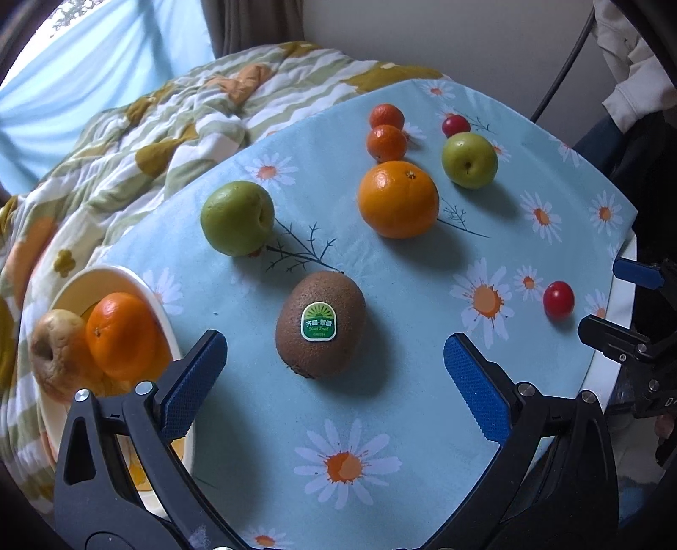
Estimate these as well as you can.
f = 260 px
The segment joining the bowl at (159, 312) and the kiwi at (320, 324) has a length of 4 in.
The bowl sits 5 in from the camera.
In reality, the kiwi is 2 in wide.
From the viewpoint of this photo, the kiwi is 5 in away.
